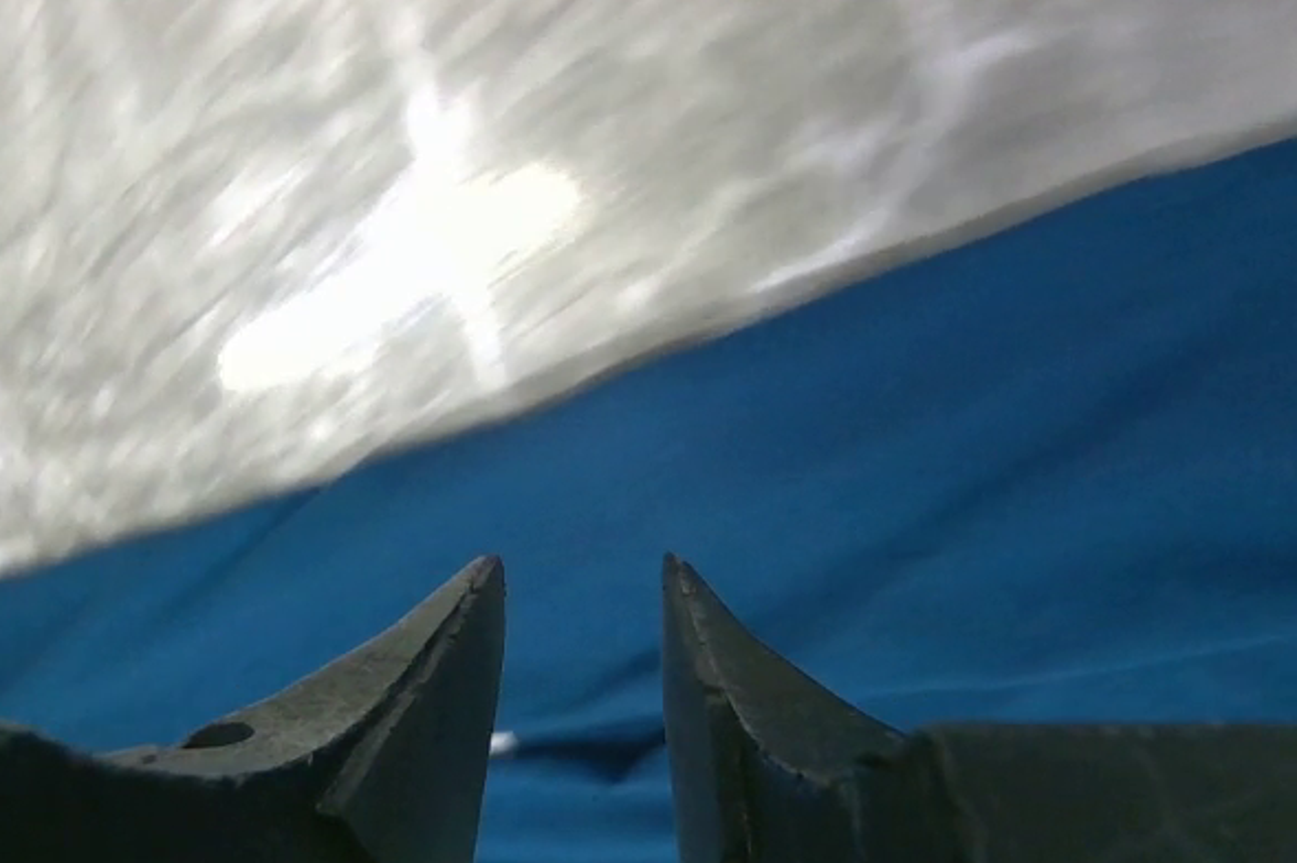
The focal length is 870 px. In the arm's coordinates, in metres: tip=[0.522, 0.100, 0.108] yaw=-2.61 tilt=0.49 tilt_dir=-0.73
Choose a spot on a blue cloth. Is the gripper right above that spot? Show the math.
Blue cloth: pixel (985, 483)
Spot straight below the gripper: (649, 411)
Gap right in the picture ≈ 0.087 m
Gap up in the picture ≈ -0.014 m
Picture right, in the arm's axes = (cos(yaw), sin(yaw)) = (cos(-2.61), sin(-2.61)) = (-0.862, -0.507)
Picture up, in the arm's axes = (-sin(yaw), cos(yaw)) = (0.507, -0.862)
Move = gap right · picture right + gap up · picture up = 0.087 · (-0.862, -0.507) + (-0.014) · (0.507, -0.862) = (-0.082, -0.032) m
Goal = tip + move = (0.522, 0.100) + (-0.082, -0.032) = (0.440, 0.068) m
Distance to move = √((-0.082)² + (-0.032)²) = 0.088 m
Lined up (within 0.02 m)? 0.088 ≥ 0.02, so no
